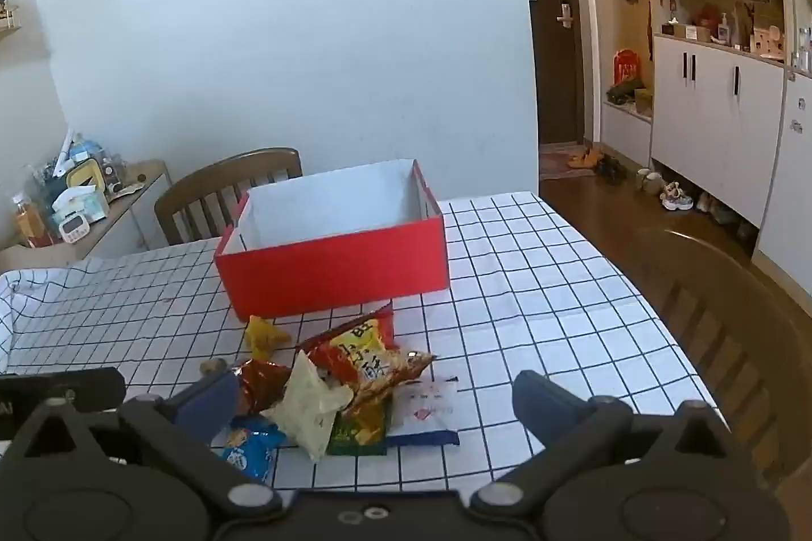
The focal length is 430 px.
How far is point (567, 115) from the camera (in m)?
2.833
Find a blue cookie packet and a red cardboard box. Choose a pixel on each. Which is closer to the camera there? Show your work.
Blue cookie packet: pixel (251, 440), depth ≈ 34.5 cm
Red cardboard box: pixel (356, 234), depth ≈ 48.0 cm
Comparison: 34.5 < 48.0
Answer: blue cookie packet
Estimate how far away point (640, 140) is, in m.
2.307
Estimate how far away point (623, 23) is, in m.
2.277
